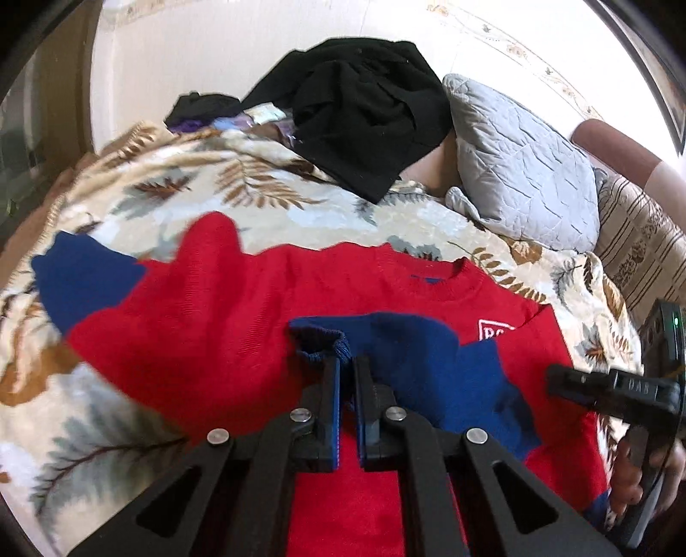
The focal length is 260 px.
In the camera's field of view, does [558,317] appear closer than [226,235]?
No

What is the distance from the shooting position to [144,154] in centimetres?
33.2

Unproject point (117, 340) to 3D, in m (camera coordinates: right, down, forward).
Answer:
(-0.142, 0.028, 0.119)

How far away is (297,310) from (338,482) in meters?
0.123

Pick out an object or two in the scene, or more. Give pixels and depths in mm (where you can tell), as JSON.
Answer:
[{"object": "leaf-patterned blanket", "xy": [300, 205], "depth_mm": 329}, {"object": "small red sweater", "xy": [223, 308], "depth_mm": 161}, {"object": "striped cushion", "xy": [643, 240]}, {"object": "grey quilted pillow", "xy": [523, 167], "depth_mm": 397}]

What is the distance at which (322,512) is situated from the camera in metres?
0.108

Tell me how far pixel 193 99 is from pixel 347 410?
0.835 metres

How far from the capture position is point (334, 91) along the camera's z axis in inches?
15.60

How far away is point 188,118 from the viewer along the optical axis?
0.464 m

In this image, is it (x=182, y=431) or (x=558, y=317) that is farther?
(x=558, y=317)

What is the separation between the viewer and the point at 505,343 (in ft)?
0.766

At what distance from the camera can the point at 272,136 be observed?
0.404 m

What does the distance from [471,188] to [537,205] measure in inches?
5.85

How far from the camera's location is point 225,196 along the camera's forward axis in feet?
0.992

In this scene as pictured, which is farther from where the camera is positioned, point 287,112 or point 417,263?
point 287,112

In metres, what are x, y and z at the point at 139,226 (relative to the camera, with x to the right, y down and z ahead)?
(-0.246, -0.084, 0.242)

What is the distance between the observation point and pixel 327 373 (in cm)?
10.6

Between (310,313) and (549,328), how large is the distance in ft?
1.003
